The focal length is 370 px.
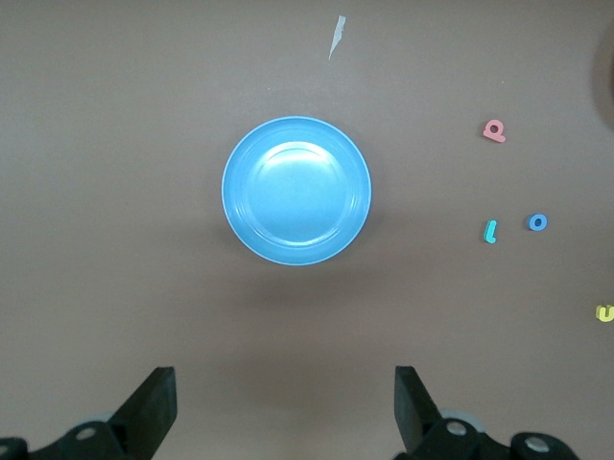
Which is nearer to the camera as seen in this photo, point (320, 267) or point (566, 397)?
point (320, 267)

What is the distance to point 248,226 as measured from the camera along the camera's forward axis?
511 millimetres

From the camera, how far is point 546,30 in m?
0.479

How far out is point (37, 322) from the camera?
1.800 feet

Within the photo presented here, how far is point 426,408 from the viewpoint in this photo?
0.116m

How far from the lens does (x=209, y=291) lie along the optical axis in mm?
542

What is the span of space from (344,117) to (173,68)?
0.767 feet

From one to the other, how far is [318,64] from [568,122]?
0.349 m

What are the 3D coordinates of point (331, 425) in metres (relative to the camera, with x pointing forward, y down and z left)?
(0.589, 0.306, -0.034)

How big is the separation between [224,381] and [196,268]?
0.184m

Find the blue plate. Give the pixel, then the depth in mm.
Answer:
[295,190], 511 mm

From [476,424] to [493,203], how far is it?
355 millimetres

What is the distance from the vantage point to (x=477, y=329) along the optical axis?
0.560 meters

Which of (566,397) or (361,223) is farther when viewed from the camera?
(566,397)

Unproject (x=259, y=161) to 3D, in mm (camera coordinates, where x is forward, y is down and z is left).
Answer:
(501, -98, 68)

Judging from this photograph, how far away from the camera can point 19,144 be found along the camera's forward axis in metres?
0.498

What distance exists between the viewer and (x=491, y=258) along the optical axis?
0.538m
